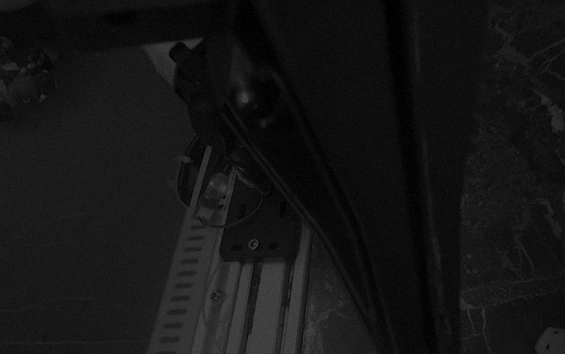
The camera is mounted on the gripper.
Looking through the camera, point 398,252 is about 2.9 in away.
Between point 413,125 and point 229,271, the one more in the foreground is point 413,125.
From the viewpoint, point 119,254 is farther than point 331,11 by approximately 14.8 in.
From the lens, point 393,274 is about 2.9 in away.
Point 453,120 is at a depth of 2.8 in.
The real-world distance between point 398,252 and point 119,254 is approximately 16.0 in.
